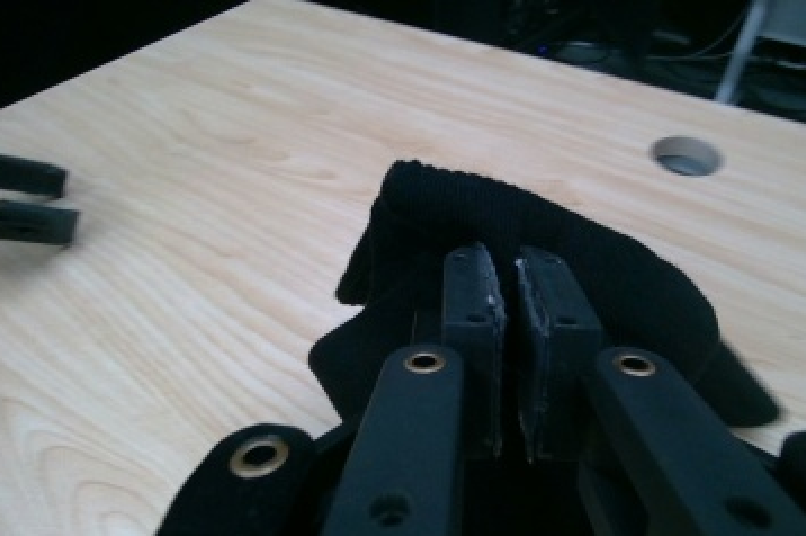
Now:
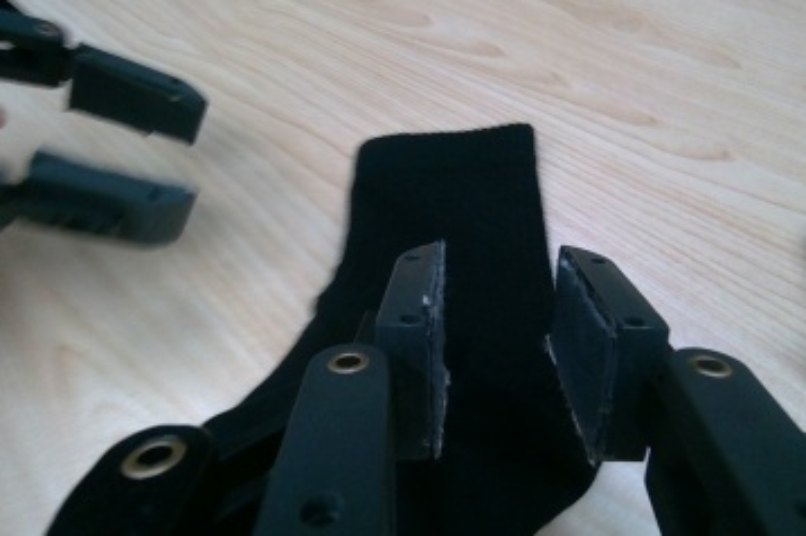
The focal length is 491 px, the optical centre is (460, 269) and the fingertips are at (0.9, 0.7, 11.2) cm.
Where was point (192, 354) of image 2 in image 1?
[99, 392]
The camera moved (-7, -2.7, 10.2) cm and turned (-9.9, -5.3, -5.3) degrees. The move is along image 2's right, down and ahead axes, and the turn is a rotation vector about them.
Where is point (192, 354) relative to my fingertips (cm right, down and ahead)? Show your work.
Same point in image 1: (99, 392)
Lens distortion: small
Without the rotation = (99, 392) rotated by (9.9, 5.3, 5.3) degrees = (166, 271)
Disparity in y = 271 - 354 = -83 px
Pixels from centre = 271 - 269 = 2 px
Depth = (focal length · move down - pixels from centre · move ahead) / disparity = (491 · (-2.7) - 2 · 10.2) / (-83) = (-1325.7 - 20.4) / (-83) = -1346.1 / (-83) = 16.2 cm
Right of the camera = (x - centre x) · depth / focal length = (192 - 460) · 16.2 / 491 = -8.8 cm
Down from the camera = (y - centre y) · depth / focal length = (354 - 269) · 16.2 / 491 = 2.8 cm
From the fingertips = (right, down, depth) - fingertips = (-8.8, 2.8, 16.2) - (0.9, 0.7, 11.2) = (-9.7, 2.1, 5.0) cm
Between the fingers? no
